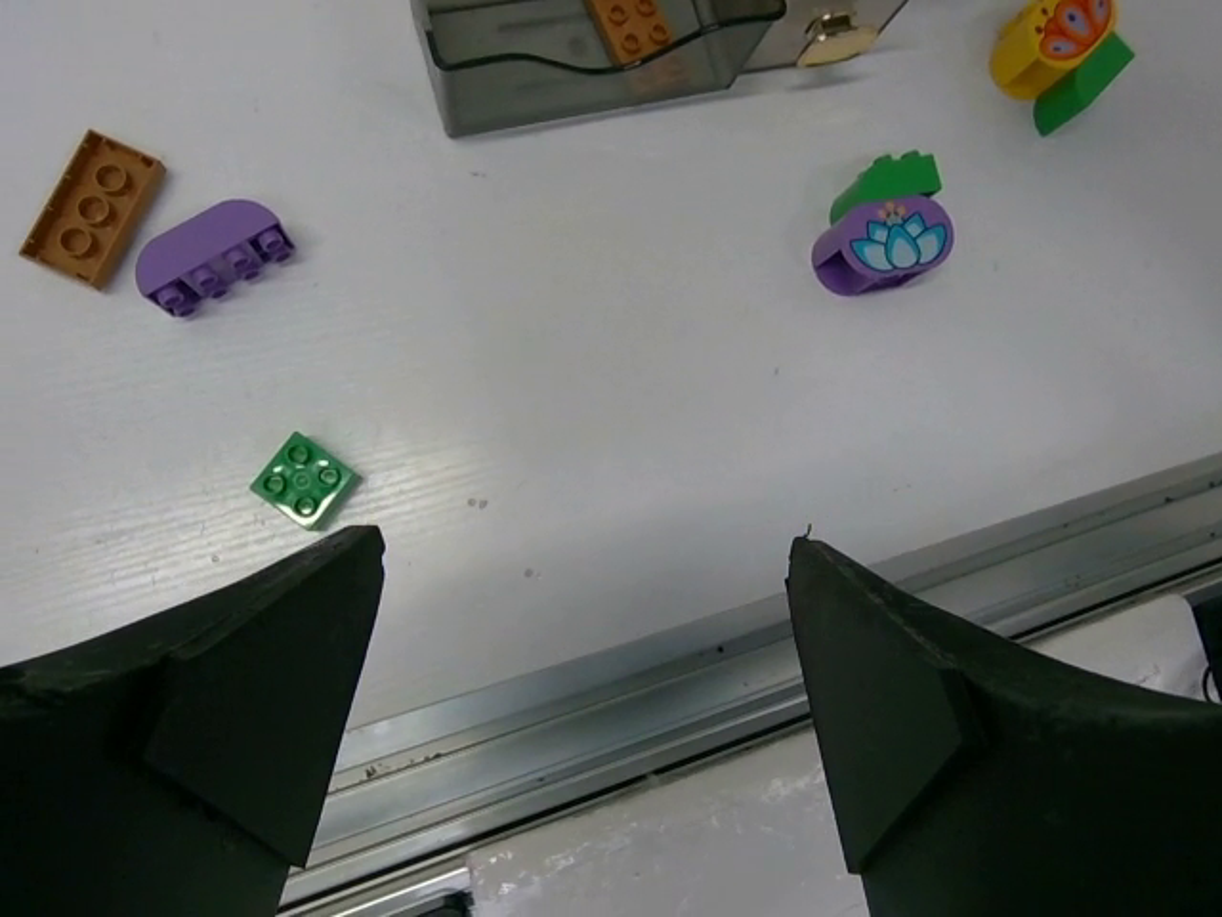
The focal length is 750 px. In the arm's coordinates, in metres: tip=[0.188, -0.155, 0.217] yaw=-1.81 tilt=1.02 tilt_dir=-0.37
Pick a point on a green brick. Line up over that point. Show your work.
Green brick: at (302, 482)
Spot straight below the gripper: (508, 554)
Error right in the image ≈ -0.090 m
Error up in the image ≈ 0.030 m
Image right, in the arm's axes = (cos(yaw), sin(yaw)) = (cos(-1.81), sin(-1.81)) = (-0.237, -0.972)
Image up, in the arm's axes = (-sin(yaw), cos(yaw)) = (0.972, -0.237)
Move = error right × image right + error up × image up = -0.090 × (-0.237, -0.972) + 0.030 × (0.972, -0.237) = (0.050, 0.080) m
Goal = tip + move = (0.188, -0.155) + (0.050, 0.080) = (0.238, -0.075) m
Distance to move = √(0.050² + 0.080²) = 0.094 m
Lined up already (within 0.02 m)? 0.094 ≥ 0.02, so no
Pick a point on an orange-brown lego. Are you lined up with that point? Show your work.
Orange-brown lego: at (107, 186)
Spot straight below the gripper: (508, 554)
Error right in the image ≈ -0.180 m
Error up in the image ≈ 0.160 m
Image right, in the arm's axes = (cos(yaw), sin(yaw)) = (cos(-1.81), sin(-1.81)) = (-0.237, -0.972)
Image up, in the arm's axes = (-sin(yaw), cos(yaw)) = (0.972, -0.237)
Move = error right × image right + error up × image up = -0.180 × (-0.237, -0.972) + 0.160 × (0.972, -0.237) = (0.198, 0.137) m
Goal = tip + move = (0.188, -0.155) + (0.198, 0.137) = (0.386, -0.018) m
Distance to move = √(0.198² + 0.137²) = 0.241 m
Lined up (within 0.02 m)? 0.241 ≥ 0.02, so no
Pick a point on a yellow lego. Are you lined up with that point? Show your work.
Yellow lego: at (1051, 37)
Spot straight below the gripper: (508, 554)
Error right in the image ≈ 0.278 m
Error up in the image ≈ 0.276 m
Image right, in the arm's axes = (cos(yaw), sin(yaw)) = (cos(-1.81), sin(-1.81)) = (-0.237, -0.972)
Image up, in the arm's axes = (-sin(yaw), cos(yaw)) = (0.972, -0.237)
Move = error right × image right + error up × image up = 0.278 × (-0.237, -0.972) + 0.276 × (0.972, -0.237) = (0.202, -0.336) m
Goal = tip + move = (0.188, -0.155) + (0.202, -0.336) = (0.390, -0.491) m
Distance to move = √(0.202² + (-0.336)²) = 0.392 m
Lined up (within 0.02 m)? 0.392 ≥ 0.02, so no
